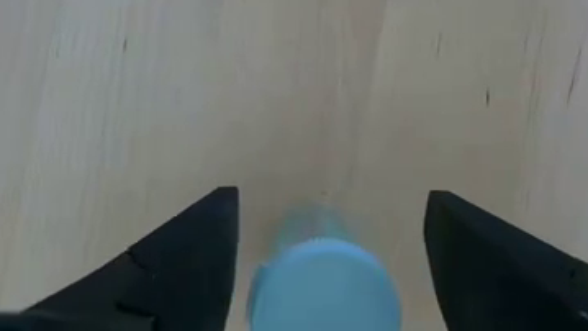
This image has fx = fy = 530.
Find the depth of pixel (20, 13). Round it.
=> 0.15 meters
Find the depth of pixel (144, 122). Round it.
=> 0.15 meters
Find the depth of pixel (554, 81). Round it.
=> 0.15 meters
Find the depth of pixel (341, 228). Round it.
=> 0.15 meters
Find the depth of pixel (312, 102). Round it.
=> 0.15 meters
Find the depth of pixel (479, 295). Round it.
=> 0.08 meters
